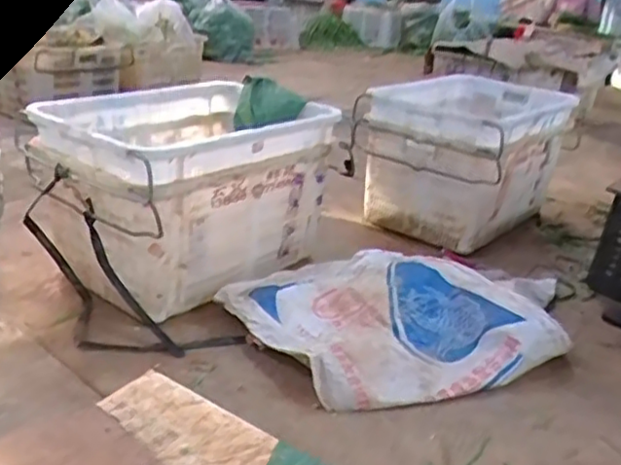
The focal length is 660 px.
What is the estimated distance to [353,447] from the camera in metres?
1.168

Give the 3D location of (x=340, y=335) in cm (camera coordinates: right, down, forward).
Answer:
(6.0, 20.9, 135.0)

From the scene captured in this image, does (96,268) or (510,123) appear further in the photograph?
(510,123)

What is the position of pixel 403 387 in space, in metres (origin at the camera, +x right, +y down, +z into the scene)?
(0.178, 0.298, 1.273)

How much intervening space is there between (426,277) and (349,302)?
222mm

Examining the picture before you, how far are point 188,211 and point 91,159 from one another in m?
0.223

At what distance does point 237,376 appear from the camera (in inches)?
52.95

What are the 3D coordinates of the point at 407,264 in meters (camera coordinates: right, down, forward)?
(0.230, 0.075, 1.578)

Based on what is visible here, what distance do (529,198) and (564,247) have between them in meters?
0.211

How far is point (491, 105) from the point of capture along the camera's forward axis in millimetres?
2264

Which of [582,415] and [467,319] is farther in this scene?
[467,319]

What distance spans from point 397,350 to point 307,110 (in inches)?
24.97

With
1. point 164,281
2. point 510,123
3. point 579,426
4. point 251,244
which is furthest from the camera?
point 510,123

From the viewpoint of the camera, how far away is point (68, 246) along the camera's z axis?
1.523 meters

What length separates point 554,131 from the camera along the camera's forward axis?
81.64 inches

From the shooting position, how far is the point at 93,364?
1319mm

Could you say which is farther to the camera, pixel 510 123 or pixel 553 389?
pixel 510 123

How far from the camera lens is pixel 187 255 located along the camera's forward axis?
1.424 meters

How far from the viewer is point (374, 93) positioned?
1915mm

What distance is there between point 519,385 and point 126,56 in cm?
213.4

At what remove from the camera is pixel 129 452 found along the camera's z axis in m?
0.592

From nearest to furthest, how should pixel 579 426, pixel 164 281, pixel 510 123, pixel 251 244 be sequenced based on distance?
pixel 579 426 < pixel 164 281 < pixel 251 244 < pixel 510 123

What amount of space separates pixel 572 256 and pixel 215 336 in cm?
108.8
